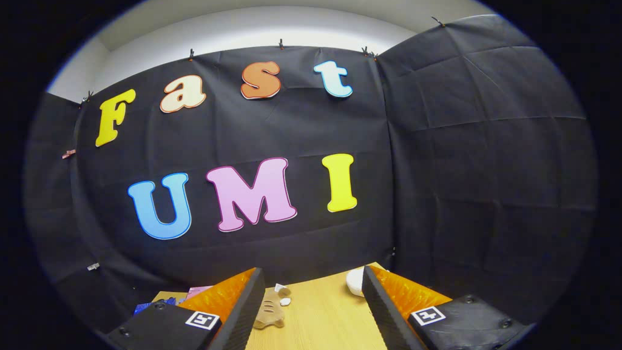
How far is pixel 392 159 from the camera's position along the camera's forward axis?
3.559 feet

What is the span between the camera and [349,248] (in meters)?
0.970

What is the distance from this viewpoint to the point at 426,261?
862 millimetres

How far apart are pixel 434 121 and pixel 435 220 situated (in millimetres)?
580

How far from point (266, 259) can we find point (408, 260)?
0.824 m

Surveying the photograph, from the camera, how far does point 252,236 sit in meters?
0.827

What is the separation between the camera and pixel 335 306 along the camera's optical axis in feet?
1.845

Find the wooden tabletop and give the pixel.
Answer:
(321, 341)

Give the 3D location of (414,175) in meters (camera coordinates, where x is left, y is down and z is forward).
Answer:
(-0.558, -0.006, 0.980)

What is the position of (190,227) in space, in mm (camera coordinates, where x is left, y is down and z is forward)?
(542, 255, 749)

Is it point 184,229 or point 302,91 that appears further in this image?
point 302,91

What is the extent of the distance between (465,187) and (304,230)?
796 millimetres

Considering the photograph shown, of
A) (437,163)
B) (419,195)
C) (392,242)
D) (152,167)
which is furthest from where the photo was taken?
(392,242)

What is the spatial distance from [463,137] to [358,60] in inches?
34.17

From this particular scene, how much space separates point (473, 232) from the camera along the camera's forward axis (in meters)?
0.645

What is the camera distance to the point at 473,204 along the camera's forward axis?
663mm

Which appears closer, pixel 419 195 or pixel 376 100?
pixel 419 195

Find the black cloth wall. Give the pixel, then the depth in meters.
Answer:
(466, 148), 0.689 meters

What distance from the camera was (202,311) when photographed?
0.066 meters
